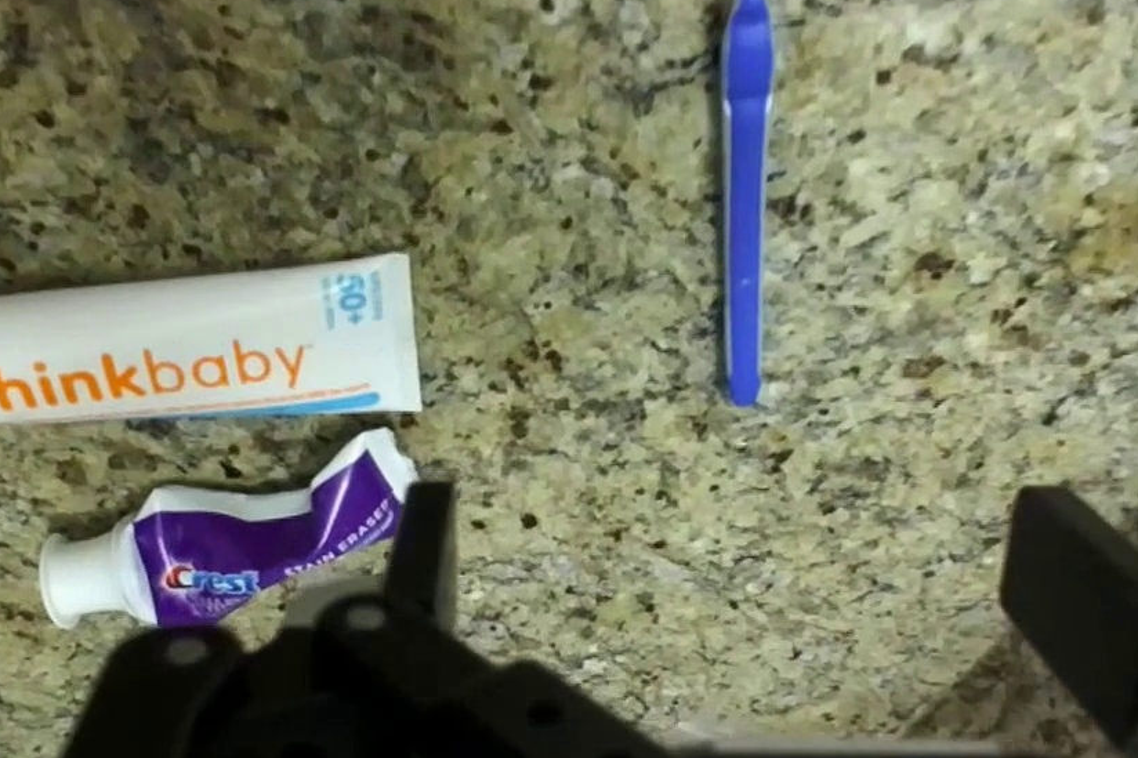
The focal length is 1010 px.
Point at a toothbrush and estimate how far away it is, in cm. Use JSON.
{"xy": [746, 178], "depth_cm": 26.1}
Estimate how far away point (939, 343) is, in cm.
30.6
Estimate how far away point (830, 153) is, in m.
0.268
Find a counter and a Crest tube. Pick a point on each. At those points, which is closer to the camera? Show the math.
Counter: pixel (562, 149), depth ≈ 26.5 cm
Crest tube: pixel (252, 543), depth ≈ 31.9 cm
Compare the depths: 26.5 < 31.9
Answer: counter
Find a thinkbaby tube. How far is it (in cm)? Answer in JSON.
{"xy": [122, 348], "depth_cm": 27.1}
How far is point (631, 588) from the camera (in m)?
0.374
